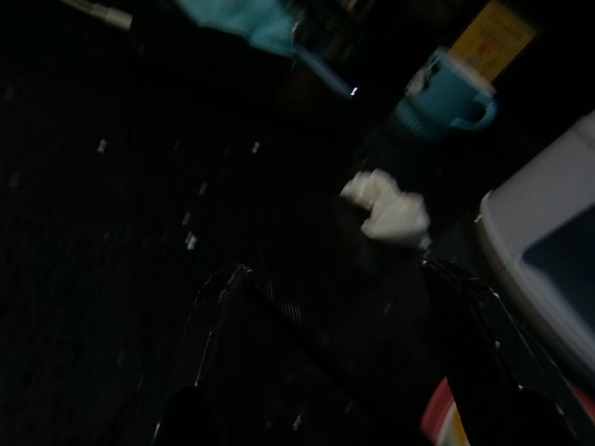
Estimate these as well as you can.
In camera coordinates, the blue mug seen at (x=444, y=93) has a depth of four hundred thirty-five millimetres.
The estimated distance from the white container seen at (x=545, y=250) to the spot at (x=17, y=117) is three hundred sixty-one millimetres.
Of the two, the white container seen at (x=545, y=250) and the crumpled white scrap seen at (x=386, y=208), the farther is the white container.
The spot at (x=491, y=255) appears at a camera distance of three hundred thirty-seven millimetres.
Of the spot at (x=520, y=179) and the spot at (x=17, y=117), nearest the camera position is the spot at (x=17, y=117).
The segment joining the blue mug seen at (x=444, y=93) and the crumpled white scrap seen at (x=386, y=208) has a length of two hundred forty-six millimetres.
The camera's distance to the spot at (x=8, y=101) comes out to one hundred seventy-five millimetres.
Of the spot at (x=19, y=306) and the spot at (x=384, y=230), nearest the camera position is the spot at (x=19, y=306).
